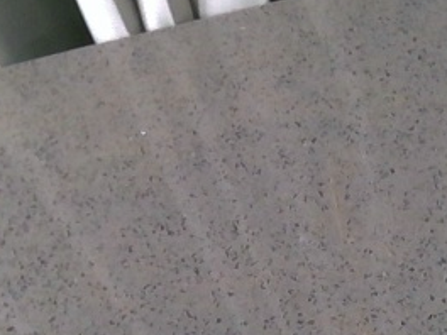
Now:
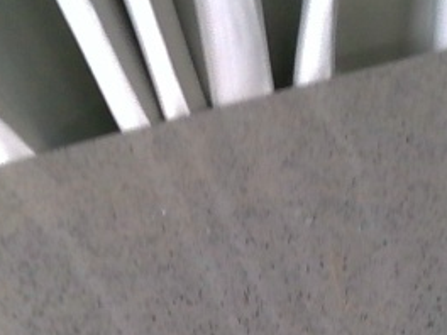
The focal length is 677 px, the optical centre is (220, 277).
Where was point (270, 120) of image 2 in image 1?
[264, 33]
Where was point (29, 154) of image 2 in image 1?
out of view
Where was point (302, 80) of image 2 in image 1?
out of view
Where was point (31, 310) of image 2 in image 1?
out of view
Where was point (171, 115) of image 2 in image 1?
[154, 26]
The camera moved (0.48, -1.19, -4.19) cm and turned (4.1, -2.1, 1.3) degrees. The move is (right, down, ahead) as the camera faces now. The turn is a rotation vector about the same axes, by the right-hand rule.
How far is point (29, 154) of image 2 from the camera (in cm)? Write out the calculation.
In image 1: out of view, so can't triangulate
Estimated depth ≈ 48.3 cm
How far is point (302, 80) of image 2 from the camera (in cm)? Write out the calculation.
In image 1: out of view, so can't triangulate
Estimated depth ≈ 45.3 cm
